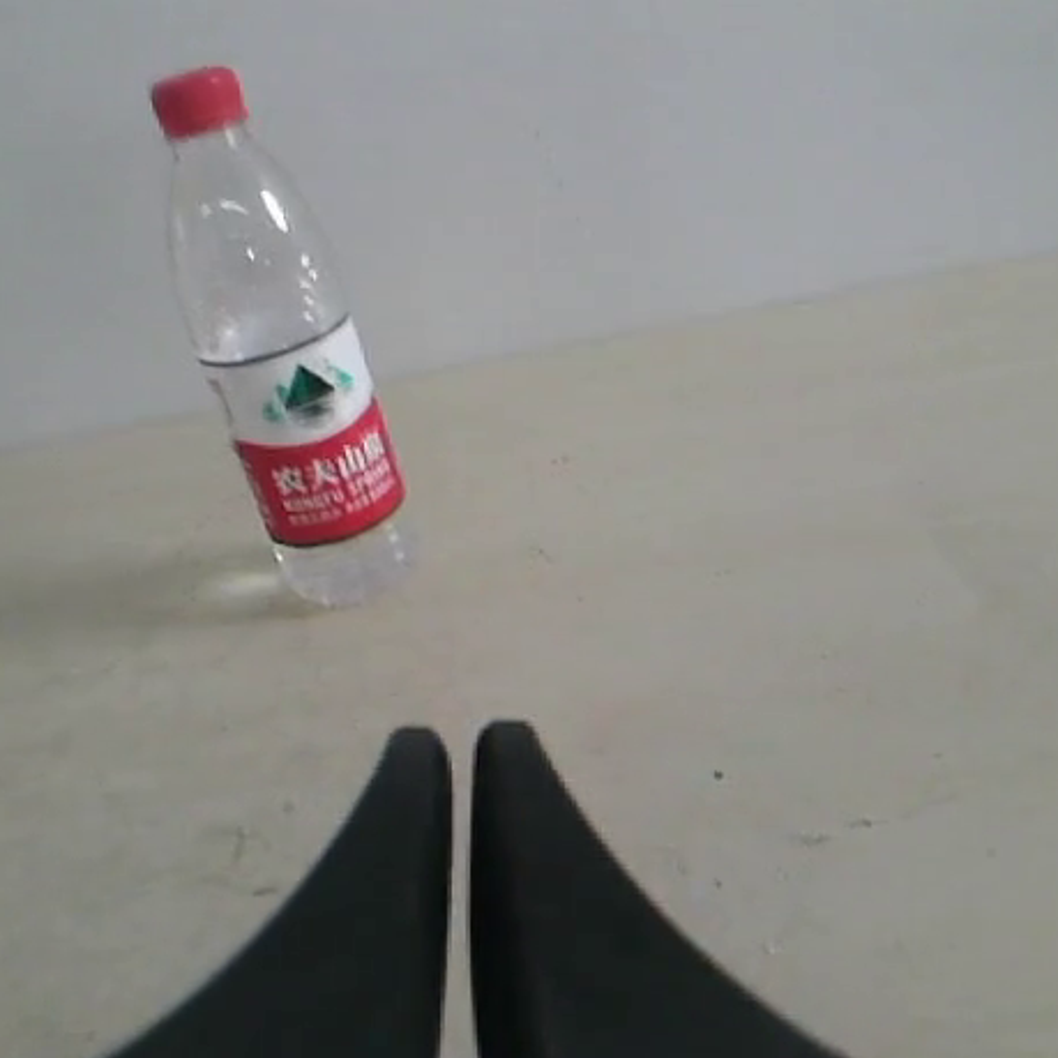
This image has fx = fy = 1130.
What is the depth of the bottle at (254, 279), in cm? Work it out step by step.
True size ≈ 21.9 cm
Edges: (183, 75), (365, 597)
Apparent size = √((365 − 183)² + (597 − 75)²) = 553 px
Depth = focal length × true size / apparent size = 1130 × 21.9 / 553 = 44.8 cm
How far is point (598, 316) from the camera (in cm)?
66.6
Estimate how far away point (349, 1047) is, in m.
0.064
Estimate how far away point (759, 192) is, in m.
0.619
